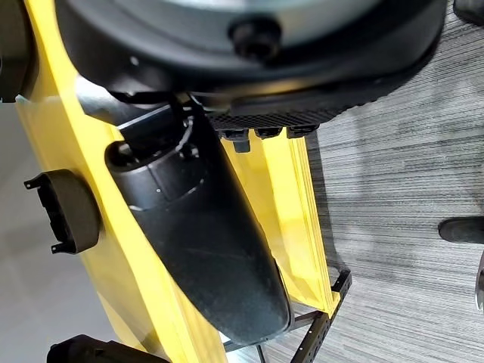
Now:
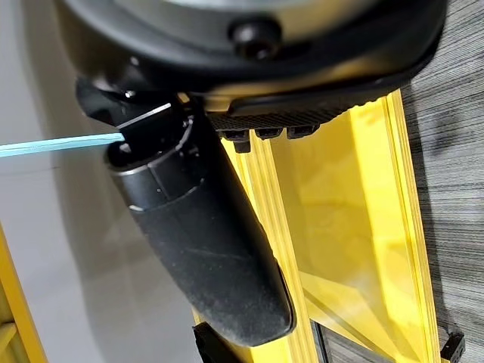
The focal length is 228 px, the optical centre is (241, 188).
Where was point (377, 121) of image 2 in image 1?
hidden
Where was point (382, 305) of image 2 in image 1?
[285, 254]
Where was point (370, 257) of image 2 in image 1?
[274, 212]
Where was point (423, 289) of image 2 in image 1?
[315, 233]
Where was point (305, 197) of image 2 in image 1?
hidden
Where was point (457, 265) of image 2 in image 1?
[343, 213]
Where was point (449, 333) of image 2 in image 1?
[340, 271]
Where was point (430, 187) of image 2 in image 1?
[322, 148]
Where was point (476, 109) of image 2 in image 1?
hidden
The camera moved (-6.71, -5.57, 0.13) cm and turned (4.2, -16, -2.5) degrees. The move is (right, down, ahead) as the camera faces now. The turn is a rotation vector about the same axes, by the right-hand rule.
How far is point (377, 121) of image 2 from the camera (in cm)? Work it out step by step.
Match in image 1: hidden, so can't triangulate
Depth ≈ 48.2 cm
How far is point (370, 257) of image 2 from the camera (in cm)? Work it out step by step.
Match in image 1: (274, 212)
Lens distortion: small
With the camera's turn undone = (274, 212) rotated by (-4.2, 16, 2.5) degrees = (343, 235)
Parallax in x = 343 - 370 = -27 px
Pixels from centre = 343 - 241 = 102 px
Depth = (focal length * move right - pixels from centre * move ahead) / parallax = (228 * (-6.71) - 102 * 0.13) / (-27) = (-1529.88 - 13.26) / (-27) = -1543.14 / (-27) = 57.2 cm
